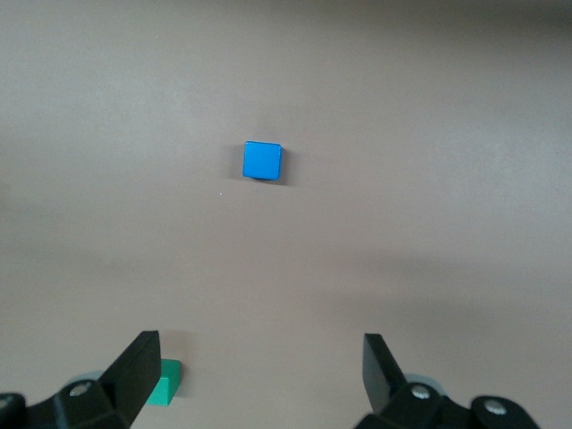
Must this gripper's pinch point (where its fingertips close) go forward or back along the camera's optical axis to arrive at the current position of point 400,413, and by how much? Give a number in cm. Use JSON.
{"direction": "back", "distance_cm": 6.8}

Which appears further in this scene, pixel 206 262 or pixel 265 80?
pixel 206 262

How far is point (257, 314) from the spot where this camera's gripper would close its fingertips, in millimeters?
412

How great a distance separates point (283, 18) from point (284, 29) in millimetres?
15

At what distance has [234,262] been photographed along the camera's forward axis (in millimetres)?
550

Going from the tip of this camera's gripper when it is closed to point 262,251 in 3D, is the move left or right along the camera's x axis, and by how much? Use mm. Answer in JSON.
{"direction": "left", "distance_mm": 30}

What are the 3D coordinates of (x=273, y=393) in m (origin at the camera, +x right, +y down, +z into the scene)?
(-0.026, 0.300, 0.581)

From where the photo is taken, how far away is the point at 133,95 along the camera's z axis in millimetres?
518

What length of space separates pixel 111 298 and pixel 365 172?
455mm

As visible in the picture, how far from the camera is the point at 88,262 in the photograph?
1.818 ft

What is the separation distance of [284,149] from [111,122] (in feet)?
0.88

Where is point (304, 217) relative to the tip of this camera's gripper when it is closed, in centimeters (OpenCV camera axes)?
(3.6, -5.7, 37.5)

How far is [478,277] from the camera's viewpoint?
54.6 centimetres

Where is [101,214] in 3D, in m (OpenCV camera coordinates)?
(-0.295, -0.001, 0.543)

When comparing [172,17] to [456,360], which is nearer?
[172,17]

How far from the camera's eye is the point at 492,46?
50.0 centimetres

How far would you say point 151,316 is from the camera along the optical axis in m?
0.56

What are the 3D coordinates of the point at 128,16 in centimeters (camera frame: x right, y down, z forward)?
(-23.5, -29.3, 50.3)

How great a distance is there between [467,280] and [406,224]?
0.14m

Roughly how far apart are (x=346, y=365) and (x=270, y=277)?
195mm

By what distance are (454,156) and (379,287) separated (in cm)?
23.2

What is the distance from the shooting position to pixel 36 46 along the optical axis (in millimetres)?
511

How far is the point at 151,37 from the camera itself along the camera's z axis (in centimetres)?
50.7

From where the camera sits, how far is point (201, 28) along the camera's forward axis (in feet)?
1.65
